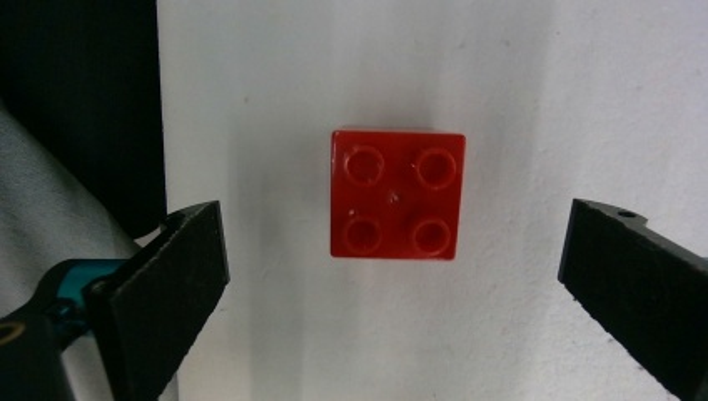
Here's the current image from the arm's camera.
Give a pixel on a red block, and its distance along the optical axis in inches. It may not be in the frame, in which case answer n/a. <396, 194>, 3.5 in
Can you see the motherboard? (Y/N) N
